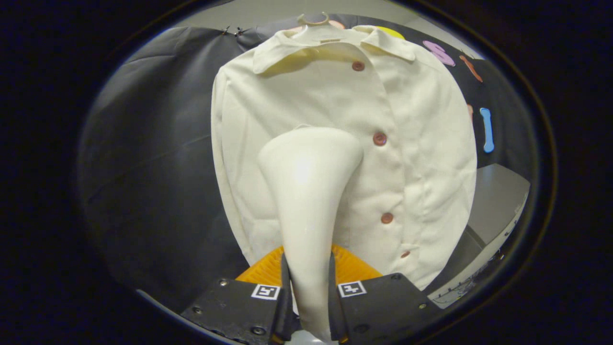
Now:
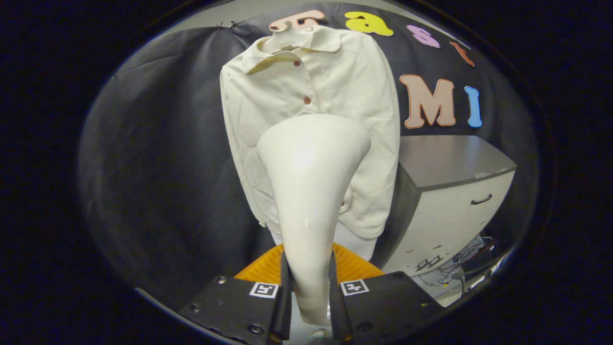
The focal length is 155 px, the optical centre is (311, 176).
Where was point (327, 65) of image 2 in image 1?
[405, 78]
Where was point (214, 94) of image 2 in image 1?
[204, 116]
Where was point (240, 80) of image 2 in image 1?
[245, 86]
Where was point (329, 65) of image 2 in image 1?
[407, 79]
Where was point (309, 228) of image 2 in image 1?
moved
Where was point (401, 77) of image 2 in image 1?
hidden
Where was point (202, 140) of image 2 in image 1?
[183, 183]
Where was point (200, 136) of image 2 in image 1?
[181, 178]
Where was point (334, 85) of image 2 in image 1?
[421, 114]
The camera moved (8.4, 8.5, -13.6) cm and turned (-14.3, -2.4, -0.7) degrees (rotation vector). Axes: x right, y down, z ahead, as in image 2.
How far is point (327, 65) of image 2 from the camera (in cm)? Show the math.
Same point in image 1: (405, 78)
Lens distortion: too large to triangulate
Depth ≈ 21.3 cm
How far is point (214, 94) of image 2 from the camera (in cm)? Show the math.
Same point in image 1: (204, 116)
Lens distortion: too large to triangulate
Depth ≈ 39.1 cm
